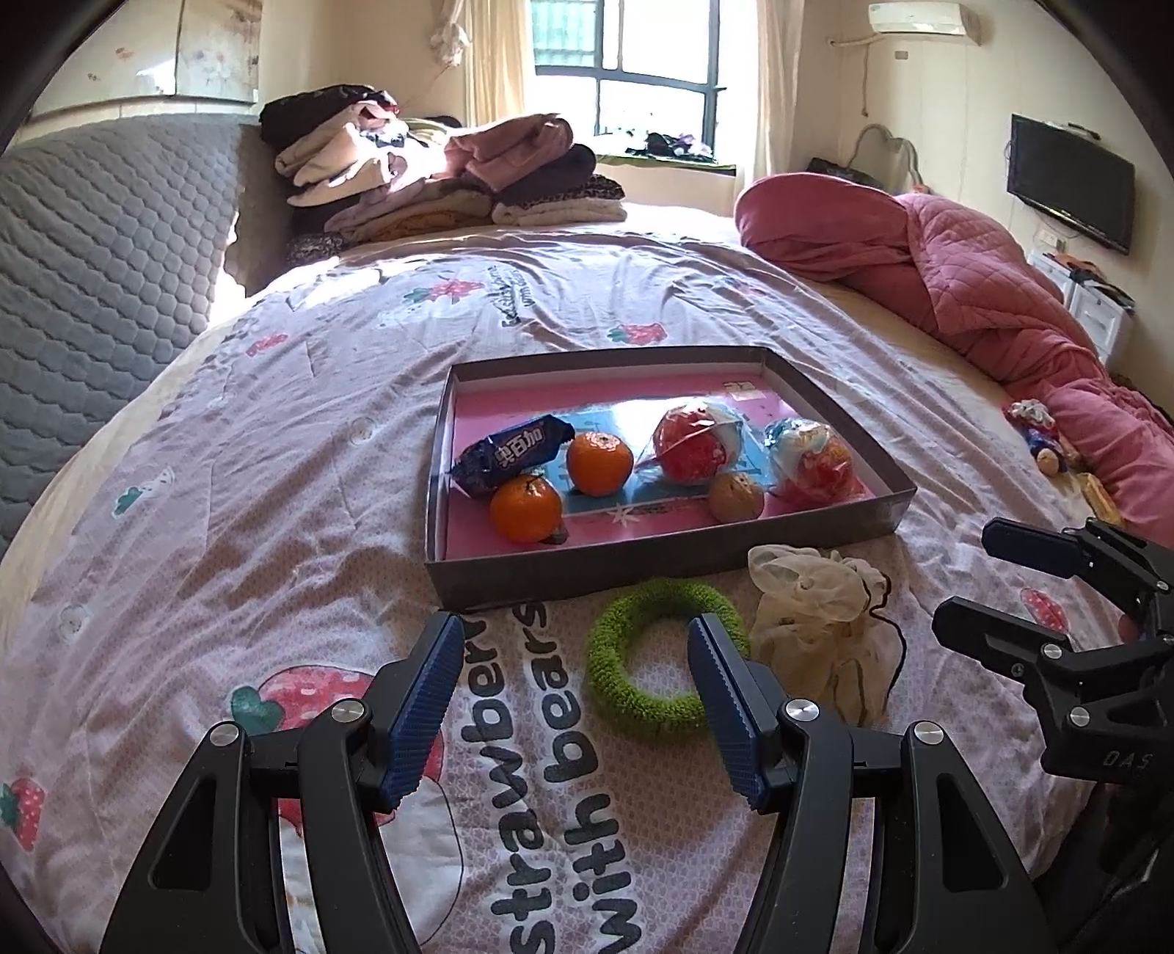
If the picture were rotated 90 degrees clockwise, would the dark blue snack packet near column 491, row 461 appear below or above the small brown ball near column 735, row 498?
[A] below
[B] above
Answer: B
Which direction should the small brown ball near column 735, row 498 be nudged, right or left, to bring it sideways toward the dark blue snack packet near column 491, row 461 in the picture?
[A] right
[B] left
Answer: B
